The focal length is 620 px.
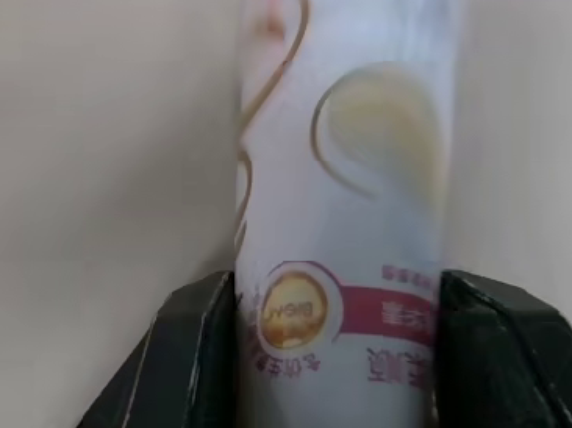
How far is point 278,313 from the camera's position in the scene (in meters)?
0.080

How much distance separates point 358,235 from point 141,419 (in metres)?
0.035

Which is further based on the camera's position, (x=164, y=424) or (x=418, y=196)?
(x=418, y=196)

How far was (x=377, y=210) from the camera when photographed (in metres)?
0.082

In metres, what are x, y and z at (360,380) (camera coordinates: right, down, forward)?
(0.009, 0.020, 0.075)

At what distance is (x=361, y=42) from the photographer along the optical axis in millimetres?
90

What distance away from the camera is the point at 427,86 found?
3.62 inches

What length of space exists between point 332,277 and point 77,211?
5.9 cm

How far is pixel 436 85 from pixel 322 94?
0.019m

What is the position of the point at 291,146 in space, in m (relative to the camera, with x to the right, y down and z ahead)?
(0.001, -0.009, 0.086)

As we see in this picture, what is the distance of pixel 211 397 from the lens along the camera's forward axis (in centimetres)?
7.0

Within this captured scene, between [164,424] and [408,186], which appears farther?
[408,186]

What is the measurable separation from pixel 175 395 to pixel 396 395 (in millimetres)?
28

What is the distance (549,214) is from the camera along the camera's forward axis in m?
0.118

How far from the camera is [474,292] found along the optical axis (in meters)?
0.084

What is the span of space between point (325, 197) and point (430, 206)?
1.6 centimetres

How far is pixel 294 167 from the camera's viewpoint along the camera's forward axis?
0.278 ft

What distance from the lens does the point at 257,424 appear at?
0.077m

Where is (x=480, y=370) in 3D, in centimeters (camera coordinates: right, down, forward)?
(2.3, 1.8, 7.2)

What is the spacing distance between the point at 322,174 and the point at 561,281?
5.8cm
